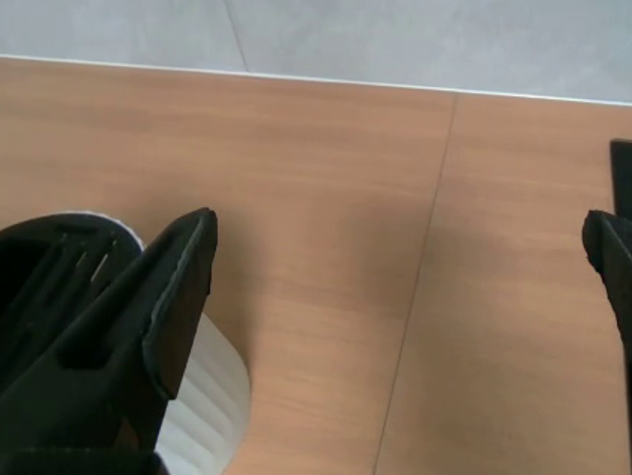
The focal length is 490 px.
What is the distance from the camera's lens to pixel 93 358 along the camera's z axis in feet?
0.273

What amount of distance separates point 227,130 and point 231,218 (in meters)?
0.176

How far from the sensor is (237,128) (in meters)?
0.722

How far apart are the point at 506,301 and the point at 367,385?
0.166 metres

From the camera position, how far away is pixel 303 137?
2.245 ft

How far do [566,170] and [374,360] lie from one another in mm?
327

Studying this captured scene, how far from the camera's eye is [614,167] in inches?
20.46

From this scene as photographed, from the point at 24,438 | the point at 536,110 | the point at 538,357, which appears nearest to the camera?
the point at 24,438

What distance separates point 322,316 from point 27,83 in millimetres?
709

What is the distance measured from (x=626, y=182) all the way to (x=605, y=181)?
28mm

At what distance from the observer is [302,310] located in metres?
0.516

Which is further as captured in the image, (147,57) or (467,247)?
(147,57)

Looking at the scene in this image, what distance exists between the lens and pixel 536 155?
578mm

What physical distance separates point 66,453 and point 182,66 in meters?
0.851

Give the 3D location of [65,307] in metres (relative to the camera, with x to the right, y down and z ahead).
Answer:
(-0.144, 0.041, 0.300)

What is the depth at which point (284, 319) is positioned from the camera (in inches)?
20.19

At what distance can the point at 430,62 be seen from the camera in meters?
0.676

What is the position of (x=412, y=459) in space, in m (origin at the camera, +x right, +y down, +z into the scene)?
(0.082, 0.187, 0.408)

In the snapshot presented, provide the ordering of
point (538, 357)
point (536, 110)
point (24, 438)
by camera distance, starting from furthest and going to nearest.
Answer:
point (536, 110), point (538, 357), point (24, 438)

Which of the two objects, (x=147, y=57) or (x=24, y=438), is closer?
(x=24, y=438)

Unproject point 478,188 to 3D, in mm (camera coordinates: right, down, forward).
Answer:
(197, -59, 577)

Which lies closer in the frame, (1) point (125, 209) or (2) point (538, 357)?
(2) point (538, 357)

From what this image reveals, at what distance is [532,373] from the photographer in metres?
0.434
